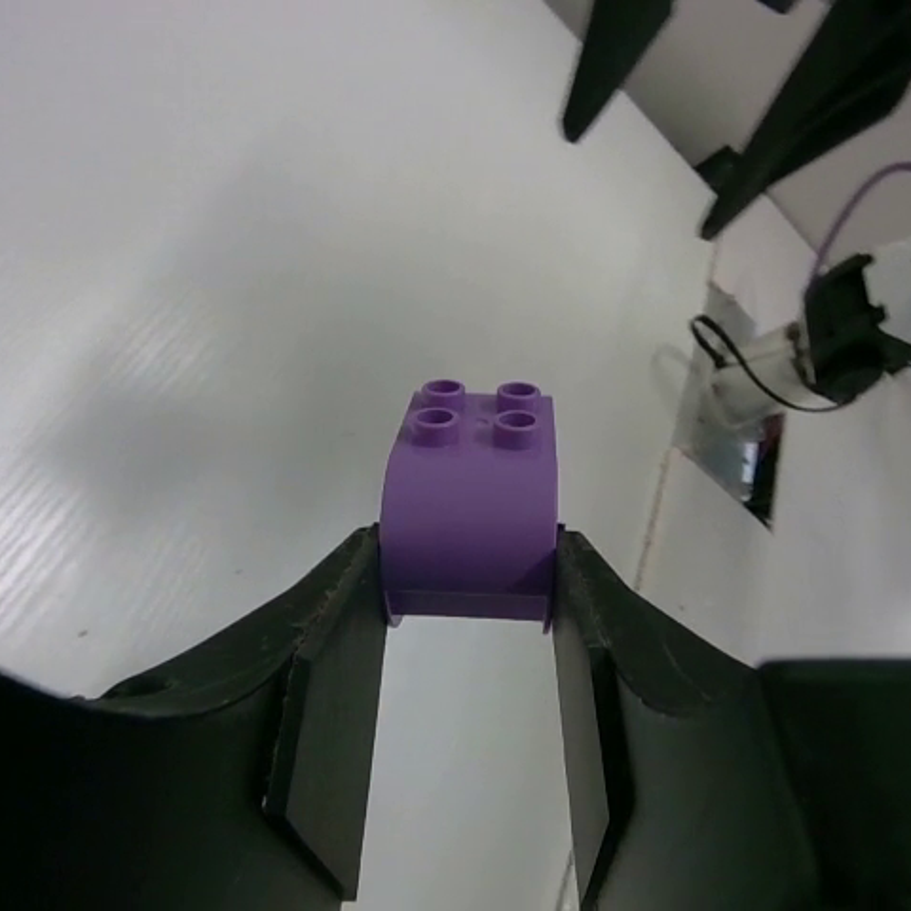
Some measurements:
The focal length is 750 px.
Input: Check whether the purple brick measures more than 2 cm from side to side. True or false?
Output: True.
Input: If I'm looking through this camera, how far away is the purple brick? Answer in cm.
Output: About 13.9 cm.
